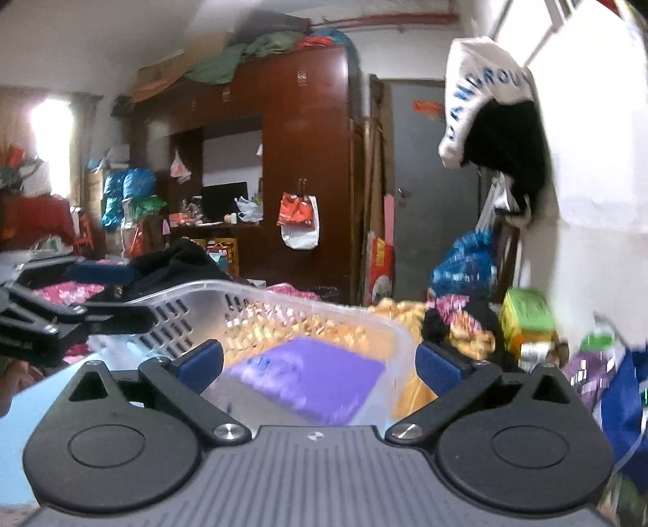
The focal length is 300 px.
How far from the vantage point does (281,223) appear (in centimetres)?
243.1

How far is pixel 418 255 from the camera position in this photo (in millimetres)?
2492

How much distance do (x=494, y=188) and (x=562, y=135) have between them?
0.80 metres

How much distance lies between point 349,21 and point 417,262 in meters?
2.47

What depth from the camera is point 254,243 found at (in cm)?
262.2

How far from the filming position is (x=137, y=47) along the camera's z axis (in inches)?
95.01

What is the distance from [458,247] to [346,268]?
1.06m

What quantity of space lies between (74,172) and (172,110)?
1376 millimetres

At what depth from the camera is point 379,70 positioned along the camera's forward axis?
2.40 metres

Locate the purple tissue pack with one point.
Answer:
(307, 378)

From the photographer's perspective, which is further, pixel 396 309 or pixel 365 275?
pixel 365 275

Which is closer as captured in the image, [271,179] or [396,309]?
[396,309]

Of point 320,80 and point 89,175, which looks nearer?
point 320,80

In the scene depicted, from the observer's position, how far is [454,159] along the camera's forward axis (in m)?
1.00

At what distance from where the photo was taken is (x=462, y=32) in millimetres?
1920

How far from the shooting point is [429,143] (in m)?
2.25

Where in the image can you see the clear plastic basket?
(194, 294)

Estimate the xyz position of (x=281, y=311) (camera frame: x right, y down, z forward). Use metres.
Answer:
(-0.044, 0.044, 0.334)

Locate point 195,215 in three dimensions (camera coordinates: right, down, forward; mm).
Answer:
(-1297, -587, 2891)
